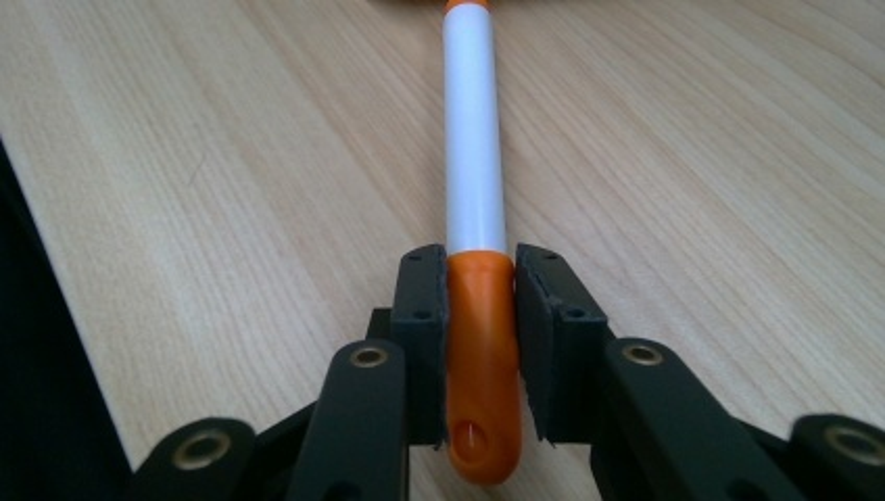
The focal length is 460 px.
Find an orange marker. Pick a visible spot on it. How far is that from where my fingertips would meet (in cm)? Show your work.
Where the fingertips would meet: pixel (477, 277), depth ~ 11.2 cm
Orange marker: pixel (483, 351), depth ~ 8.3 cm
Ahead = object depth - fingertip depth = 8.3 - 11.2 = -2.9 cm
Right of the fingertips ~ -0.1 cm
Down from the fingertips ~ 1.2 cm
Total distance = sqrt(ahead**2 + right**2 + down**2) = sqrt((-2.9)**2 + (-0.1)**2 + 1.2**2) = 3.1 cm
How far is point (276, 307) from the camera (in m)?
0.114
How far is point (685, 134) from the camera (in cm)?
13.2
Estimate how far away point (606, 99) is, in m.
0.138
